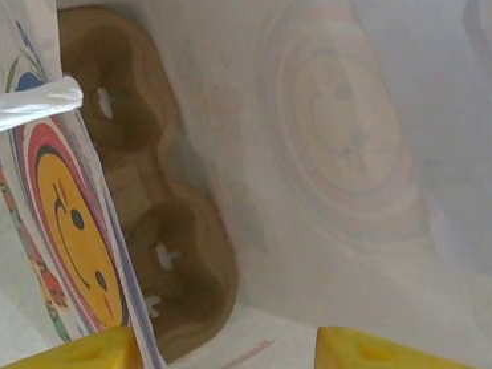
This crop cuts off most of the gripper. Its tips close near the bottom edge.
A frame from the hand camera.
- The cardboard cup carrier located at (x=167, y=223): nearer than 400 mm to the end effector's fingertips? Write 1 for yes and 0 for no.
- 1
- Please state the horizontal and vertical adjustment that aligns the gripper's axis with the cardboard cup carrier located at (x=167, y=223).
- left: 36 mm, down: 109 mm
